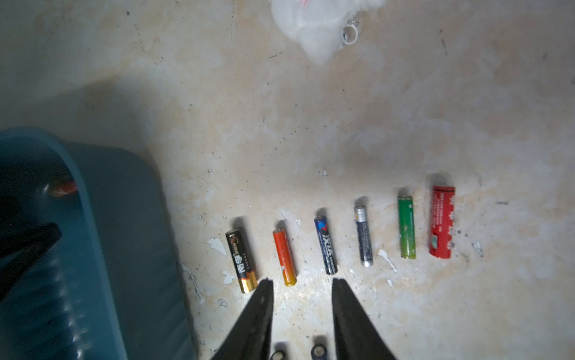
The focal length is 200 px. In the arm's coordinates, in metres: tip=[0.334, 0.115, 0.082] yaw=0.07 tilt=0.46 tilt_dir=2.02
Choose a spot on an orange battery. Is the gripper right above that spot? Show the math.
Orange battery: pixel (280, 238)
Where the gripper would land: (315, 239)
Offset right in the image ≈ -0.027 m
Offset up in the image ≈ 0.002 m
Image right, in the arm's axes = (cos(yaw), sin(yaw)) = (cos(0.07), sin(0.07)) = (0.998, 0.070)
Image up, in the arm's axes = (-sin(yaw), cos(yaw)) = (-0.070, 0.998)
Move = offset right × image right + offset up × image up = -0.027 × (0.998, 0.070) + 0.002 × (-0.070, 0.998) = (-0.027, 0.000) m
Target = tip + move = (0.334, 0.115) + (-0.027, 0.000) = (0.307, 0.115) m
Distance to move = √((-0.027)² + 0.000²) = 0.027 m
Lined up (within 0.02 m)? 0.027 ≥ 0.02, so no
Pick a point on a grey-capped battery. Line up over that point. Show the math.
Grey-capped battery: pixel (366, 258)
Where the gripper would land: (315, 239)
Offset right in the image ≈ 0.039 m
Offset up in the image ≈ -0.008 m
Image right, in the arm's axes = (cos(yaw), sin(yaw)) = (cos(0.07), sin(0.07)) = (0.998, 0.070)
Image up, in the arm's axes = (-sin(yaw), cos(yaw)) = (-0.070, 0.998)
Move = offset right × image right + offset up × image up = 0.039 × (0.998, 0.070) + (-0.008) × (-0.070, 0.998) = (0.039, -0.005) m
Target = tip + move = (0.334, 0.115) + (0.039, -0.005) = (0.373, 0.110) m
Distance to move = √(0.039² + (-0.005)²) = 0.039 m
Lined up before the move (within 0.02 m)? 0.039 ≥ 0.02, so no
